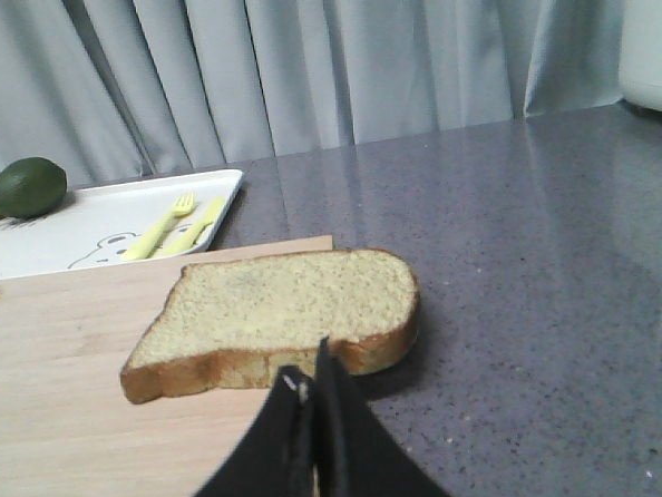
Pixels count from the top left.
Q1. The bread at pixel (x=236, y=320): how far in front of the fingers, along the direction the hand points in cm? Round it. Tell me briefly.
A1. Still 15 cm.

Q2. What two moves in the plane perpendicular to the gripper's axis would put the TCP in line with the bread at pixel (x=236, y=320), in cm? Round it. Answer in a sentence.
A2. The gripper should go 4 cm to the left and 6 cm down.

